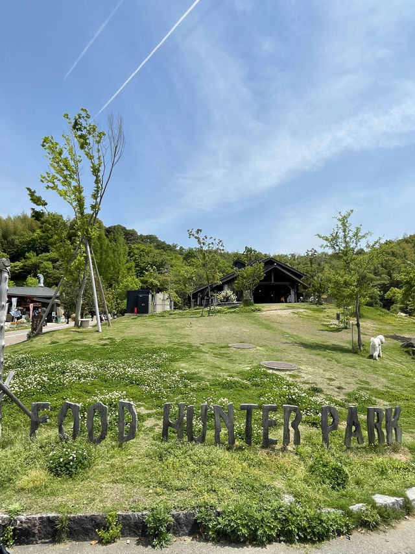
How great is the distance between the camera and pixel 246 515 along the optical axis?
4605 millimetres

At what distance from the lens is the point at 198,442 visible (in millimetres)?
6664

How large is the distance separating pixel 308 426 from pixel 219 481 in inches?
143

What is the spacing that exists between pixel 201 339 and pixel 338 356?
7.77 m

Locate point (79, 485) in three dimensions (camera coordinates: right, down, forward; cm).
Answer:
(-204, 331, 523)

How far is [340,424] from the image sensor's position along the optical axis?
8.43 m

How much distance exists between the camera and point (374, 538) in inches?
181

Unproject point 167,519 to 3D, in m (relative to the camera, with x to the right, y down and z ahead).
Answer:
(-0.55, 3.34, 4.54)

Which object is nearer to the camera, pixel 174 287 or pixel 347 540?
pixel 347 540

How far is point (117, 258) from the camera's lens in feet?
196

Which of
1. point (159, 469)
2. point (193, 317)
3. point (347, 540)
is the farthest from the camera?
point (193, 317)

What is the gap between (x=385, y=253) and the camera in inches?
861

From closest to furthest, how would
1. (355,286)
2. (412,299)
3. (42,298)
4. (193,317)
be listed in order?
(355,286), (412,299), (193,317), (42,298)

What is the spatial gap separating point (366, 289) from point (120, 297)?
150ft

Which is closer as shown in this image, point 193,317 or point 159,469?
point 159,469

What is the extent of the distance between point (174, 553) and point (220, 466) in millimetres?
1691

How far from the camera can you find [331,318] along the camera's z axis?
3472 centimetres

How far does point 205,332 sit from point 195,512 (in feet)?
60.2

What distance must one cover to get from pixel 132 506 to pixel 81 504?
29.2 inches

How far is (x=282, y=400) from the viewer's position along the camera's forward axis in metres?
9.55

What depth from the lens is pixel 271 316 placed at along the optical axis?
33.2m

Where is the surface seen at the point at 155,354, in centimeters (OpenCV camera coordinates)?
(-235, 351, 1483)

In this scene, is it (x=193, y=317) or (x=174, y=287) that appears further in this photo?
(x=174, y=287)
